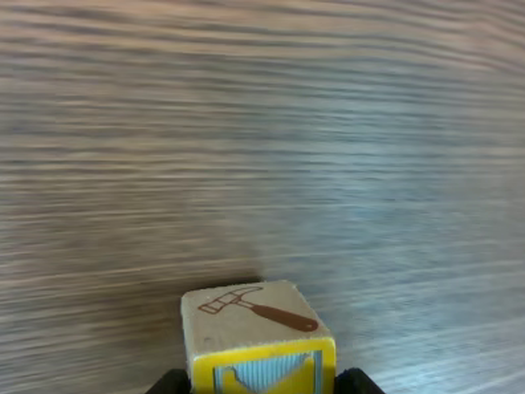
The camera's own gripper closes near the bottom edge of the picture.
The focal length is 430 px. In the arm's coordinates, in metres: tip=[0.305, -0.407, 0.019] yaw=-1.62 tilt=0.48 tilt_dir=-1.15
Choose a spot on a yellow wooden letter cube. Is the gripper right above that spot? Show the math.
Yellow wooden letter cube: at (260, 345)
Going straight down, the gripper lands at: (265, 392)
Offset right in the image ≈ -0.004 m
Offset up in the image ≈ 0.015 m
Image right, in the arm's axes = (cos(yaw), sin(yaw)) = (cos(-1.62), sin(-1.62)) = (-0.049, -0.999)
Image up, in the arm's axes = (-sin(yaw), cos(yaw)) = (0.999, -0.049)
Move = offset right × image right + offset up × image up = -0.004 × (-0.049, -0.999) + 0.015 × (0.999, -0.049) = (0.015, 0.003) m
Target = tip + move = (0.305, -0.407) + (0.015, 0.003) = (0.320, -0.404) m
Length of the move = √(0.015² + 0.003²) = 0.015 m
Lined up (within 0.02 m)? 0.015 < 0.02, so yes
